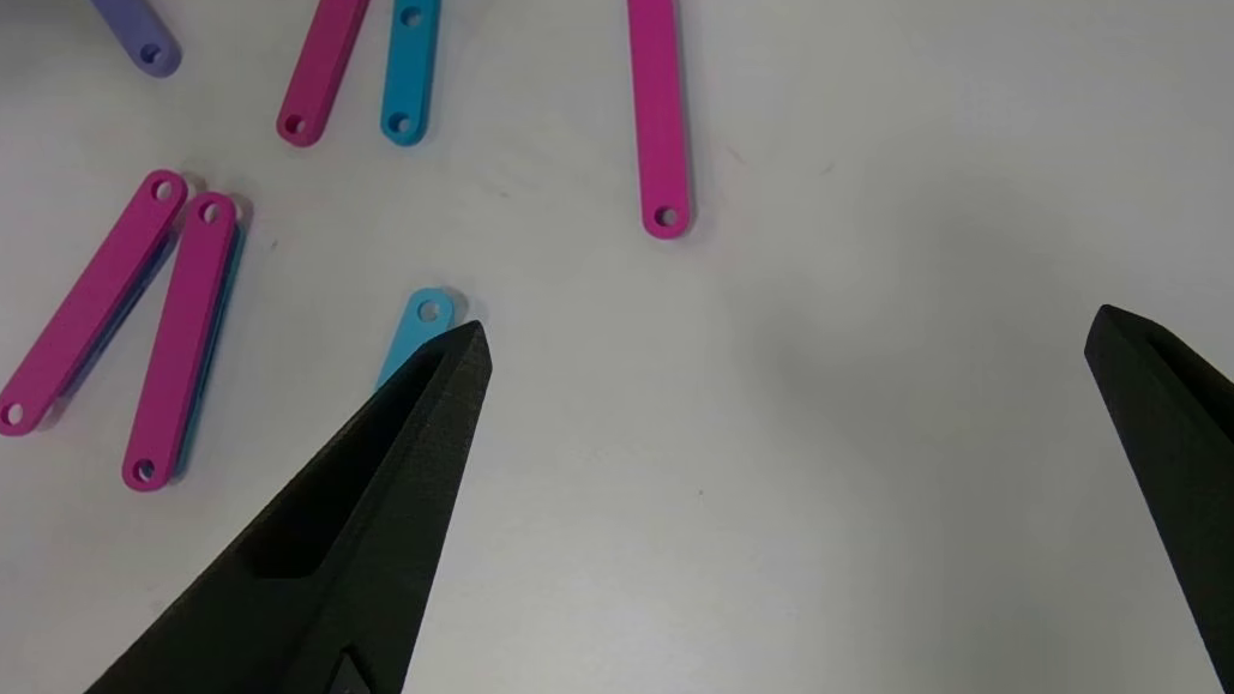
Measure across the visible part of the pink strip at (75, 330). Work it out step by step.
Physical size ≈ 12.9 cm
Opposite edges: (5, 435), (179, 176)
Size in the image = √((179 - 5)² + (435 - 176)²) = 312 px
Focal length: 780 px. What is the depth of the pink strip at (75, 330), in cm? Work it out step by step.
Distance from the camera = focal length · physical size / size in the image = 780 · 12.9 / 312 = 32.2 cm
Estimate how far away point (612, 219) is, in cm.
34.0
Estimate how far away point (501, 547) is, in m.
0.320
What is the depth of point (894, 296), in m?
0.330
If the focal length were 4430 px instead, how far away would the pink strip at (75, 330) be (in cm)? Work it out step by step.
Distance from the camera = focal length · physical size / size in the image = 4430 · 12.9 / 312 = 183.2 cm
